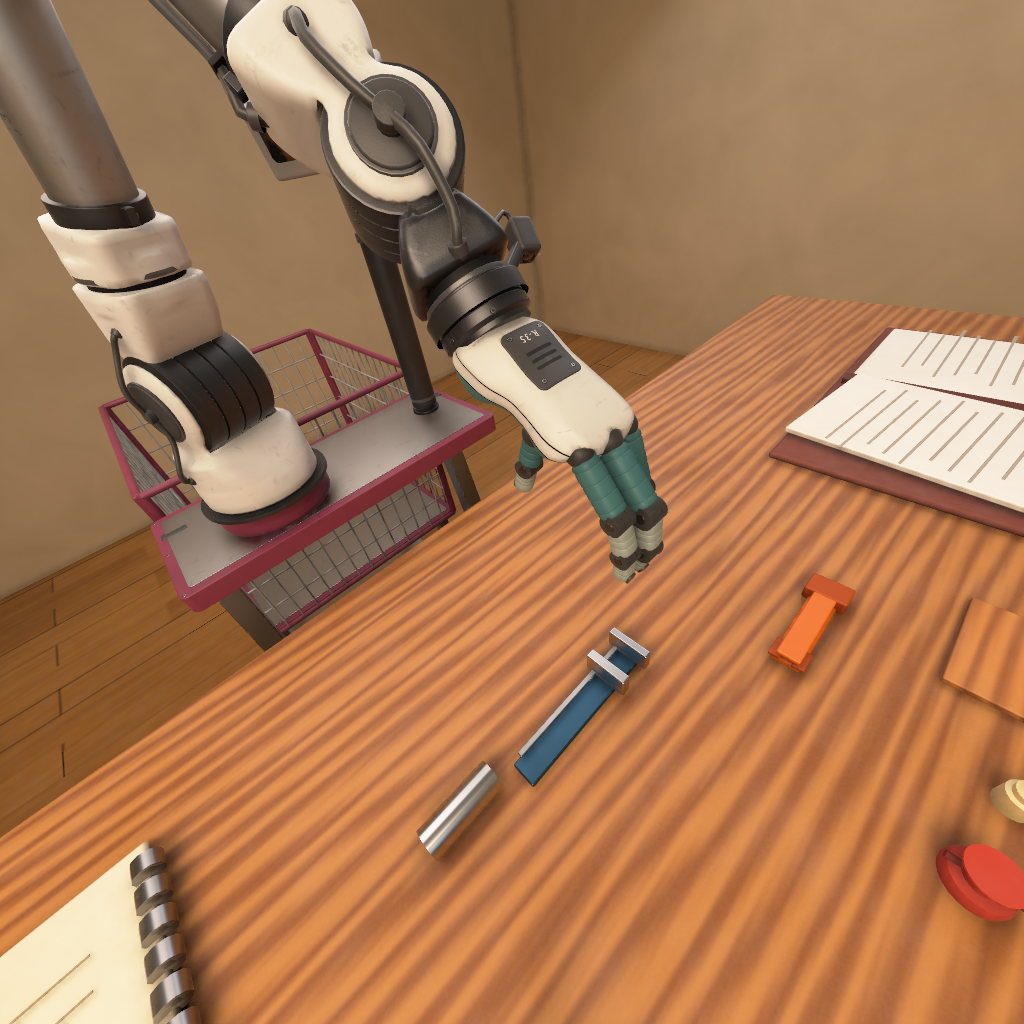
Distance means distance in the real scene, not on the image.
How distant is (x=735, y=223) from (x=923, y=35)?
0.764 meters

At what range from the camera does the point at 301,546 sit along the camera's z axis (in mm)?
594

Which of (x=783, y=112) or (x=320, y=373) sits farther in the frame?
(x=320, y=373)

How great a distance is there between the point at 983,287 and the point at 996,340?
4.195ft

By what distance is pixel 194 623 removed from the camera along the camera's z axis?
5.370ft

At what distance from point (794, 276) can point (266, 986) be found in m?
2.814

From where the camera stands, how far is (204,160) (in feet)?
5.864

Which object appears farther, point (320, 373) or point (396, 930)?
point (320, 373)

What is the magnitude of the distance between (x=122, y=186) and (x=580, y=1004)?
755mm

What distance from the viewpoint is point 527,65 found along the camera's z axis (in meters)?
2.460

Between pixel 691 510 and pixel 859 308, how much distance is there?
3.100ft

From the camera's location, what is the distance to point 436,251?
0.737ft

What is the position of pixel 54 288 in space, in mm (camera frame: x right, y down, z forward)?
(-1769, -864, 1651)

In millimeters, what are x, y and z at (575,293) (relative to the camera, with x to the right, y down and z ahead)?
(457, -1573, 3074)

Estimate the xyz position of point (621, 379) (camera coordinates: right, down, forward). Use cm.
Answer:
(67.0, -81.1, 261.4)

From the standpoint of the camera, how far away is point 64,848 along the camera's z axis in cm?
43.5

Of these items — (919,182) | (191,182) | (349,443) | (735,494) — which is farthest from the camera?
(191,182)

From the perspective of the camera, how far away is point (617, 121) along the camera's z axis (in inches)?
89.88

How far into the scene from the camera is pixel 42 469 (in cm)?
183.2

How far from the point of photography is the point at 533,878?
0.365 metres

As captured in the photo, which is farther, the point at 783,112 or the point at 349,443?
the point at 783,112

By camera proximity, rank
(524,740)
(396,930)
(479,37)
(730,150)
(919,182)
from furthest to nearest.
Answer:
(479,37)
(730,150)
(919,182)
(524,740)
(396,930)

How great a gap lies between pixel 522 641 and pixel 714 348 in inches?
36.38
